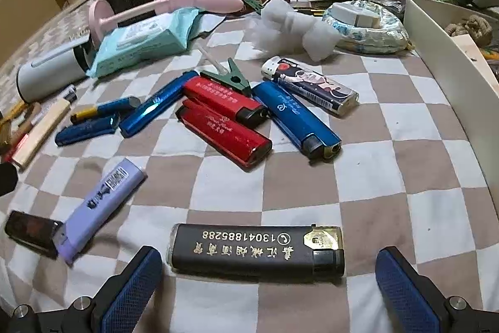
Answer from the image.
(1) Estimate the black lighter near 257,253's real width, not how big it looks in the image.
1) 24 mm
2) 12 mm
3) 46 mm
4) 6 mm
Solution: 1
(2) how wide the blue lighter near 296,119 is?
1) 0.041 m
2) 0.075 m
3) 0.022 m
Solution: 3
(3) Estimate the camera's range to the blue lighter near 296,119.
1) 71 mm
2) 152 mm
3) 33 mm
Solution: 2
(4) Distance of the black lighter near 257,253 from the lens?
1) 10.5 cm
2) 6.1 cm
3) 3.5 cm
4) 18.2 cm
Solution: 1
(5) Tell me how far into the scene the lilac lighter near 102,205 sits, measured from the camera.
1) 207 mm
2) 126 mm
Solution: 2
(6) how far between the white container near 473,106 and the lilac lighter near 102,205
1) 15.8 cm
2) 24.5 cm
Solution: 2
